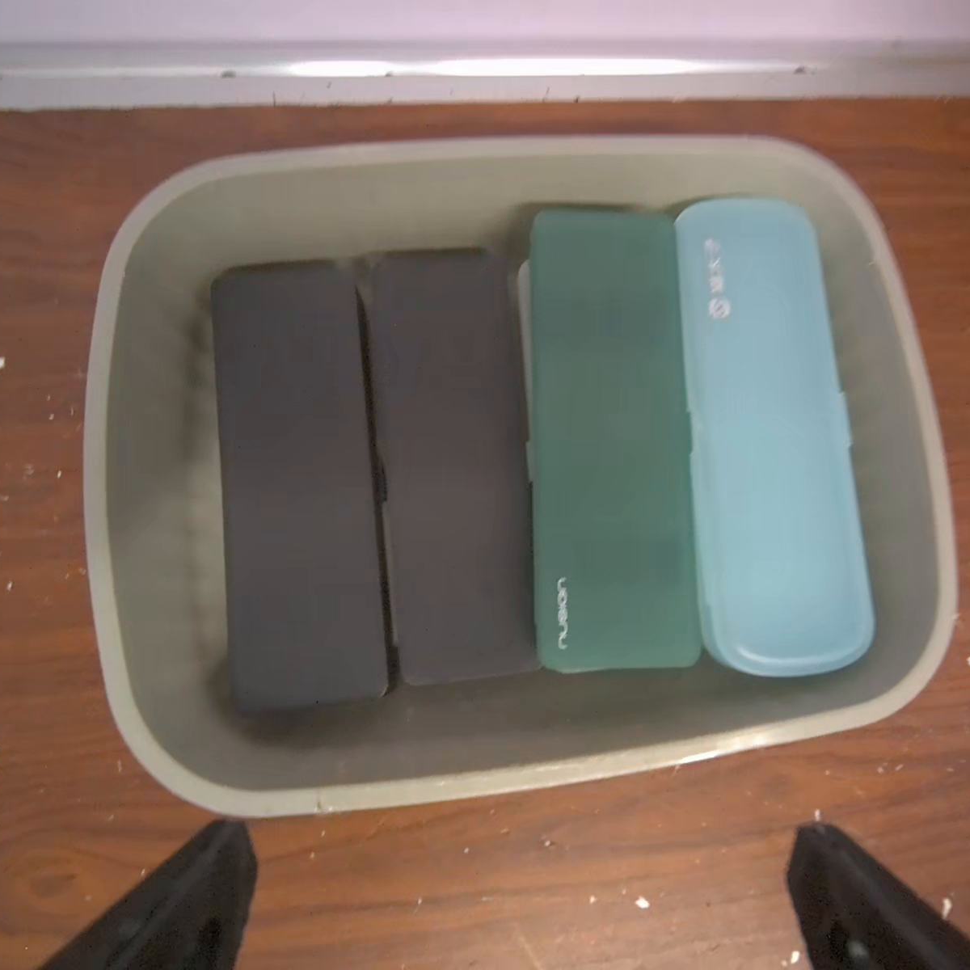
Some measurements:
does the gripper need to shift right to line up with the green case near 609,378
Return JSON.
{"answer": true}
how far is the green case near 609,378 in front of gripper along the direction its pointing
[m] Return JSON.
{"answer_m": 0.188}
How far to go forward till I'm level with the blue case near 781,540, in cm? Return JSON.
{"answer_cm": 15.7}
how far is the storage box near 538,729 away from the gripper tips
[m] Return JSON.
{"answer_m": 0.158}
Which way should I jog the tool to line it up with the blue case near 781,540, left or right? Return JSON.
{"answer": "right"}
